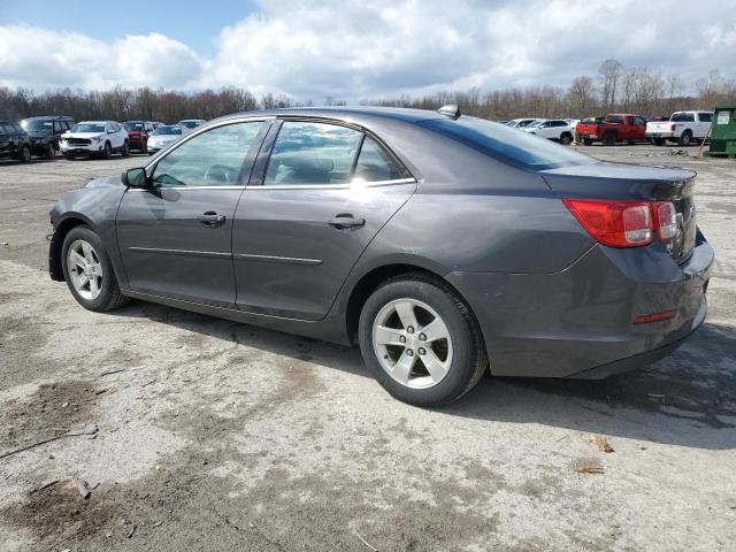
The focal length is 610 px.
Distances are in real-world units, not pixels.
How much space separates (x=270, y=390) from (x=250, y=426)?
0.45 m

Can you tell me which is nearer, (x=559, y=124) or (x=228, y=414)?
(x=228, y=414)

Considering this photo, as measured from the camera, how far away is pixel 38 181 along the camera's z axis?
59.1ft

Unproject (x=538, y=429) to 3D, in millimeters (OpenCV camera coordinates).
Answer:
(897, 806, 3180)

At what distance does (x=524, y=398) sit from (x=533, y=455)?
65 centimetres

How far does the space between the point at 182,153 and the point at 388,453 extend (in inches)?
107

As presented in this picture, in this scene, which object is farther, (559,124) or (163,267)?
(559,124)

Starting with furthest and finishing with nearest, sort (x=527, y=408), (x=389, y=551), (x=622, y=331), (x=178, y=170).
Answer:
(x=178, y=170) > (x=527, y=408) > (x=622, y=331) > (x=389, y=551)

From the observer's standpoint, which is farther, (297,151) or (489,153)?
(297,151)

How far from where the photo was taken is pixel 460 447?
9.82ft

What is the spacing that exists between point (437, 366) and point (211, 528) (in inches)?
56.1

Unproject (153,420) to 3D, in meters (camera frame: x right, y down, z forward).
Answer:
(-1.17, 0.79, 3.29)

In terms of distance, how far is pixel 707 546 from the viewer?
2262 mm

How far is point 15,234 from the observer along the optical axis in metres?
8.98

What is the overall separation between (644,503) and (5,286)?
5.97 meters

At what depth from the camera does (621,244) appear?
2.82 meters

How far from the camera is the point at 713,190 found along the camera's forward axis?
45.0ft

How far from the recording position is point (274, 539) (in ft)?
7.68

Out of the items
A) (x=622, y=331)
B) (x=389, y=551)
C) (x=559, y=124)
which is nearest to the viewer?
(x=389, y=551)

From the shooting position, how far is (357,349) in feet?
14.3

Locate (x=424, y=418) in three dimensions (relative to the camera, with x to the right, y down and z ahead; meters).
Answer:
(0.31, 0.77, 3.30)

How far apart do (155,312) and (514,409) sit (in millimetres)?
3198

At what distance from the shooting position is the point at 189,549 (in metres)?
2.30
